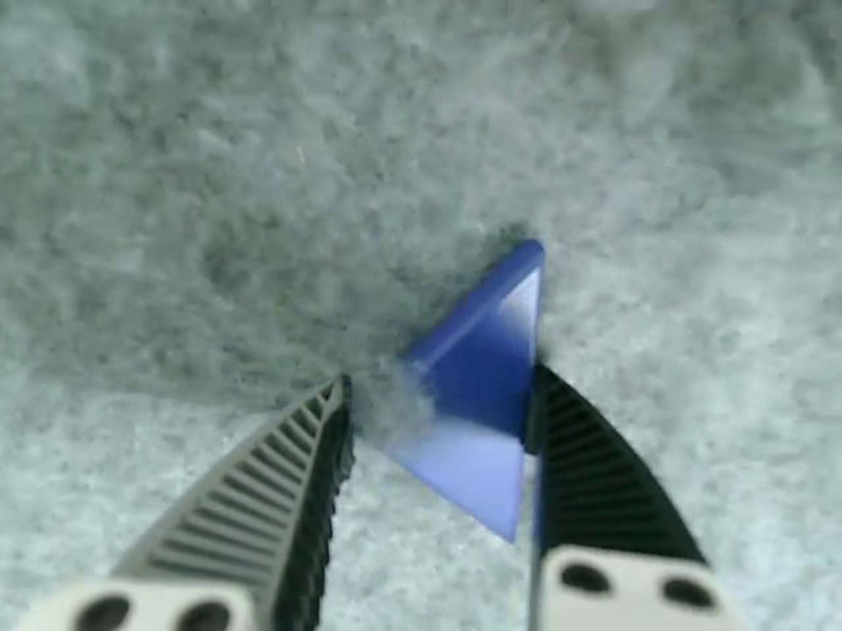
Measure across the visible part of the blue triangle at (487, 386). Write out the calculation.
Real size ≈ 2.2 cm
Edges: (416, 379), (529, 391)
Size in the image = √((529 − 416)² + (391 − 379)²) = 114 px
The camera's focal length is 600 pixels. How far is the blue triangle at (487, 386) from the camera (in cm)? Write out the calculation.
Distance from the camera = focal length × real size ÷ size in the image = 600 × 2.2 ÷ 114 = 11.6 cm
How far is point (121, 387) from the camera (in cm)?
11.1
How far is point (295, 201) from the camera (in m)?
0.10
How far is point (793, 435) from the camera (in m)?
0.13
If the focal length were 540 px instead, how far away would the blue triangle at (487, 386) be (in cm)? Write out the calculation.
Distance from the camera = focal length × real size ÷ size in the image = 540 × 2.2 ÷ 114 = 10.4 cm
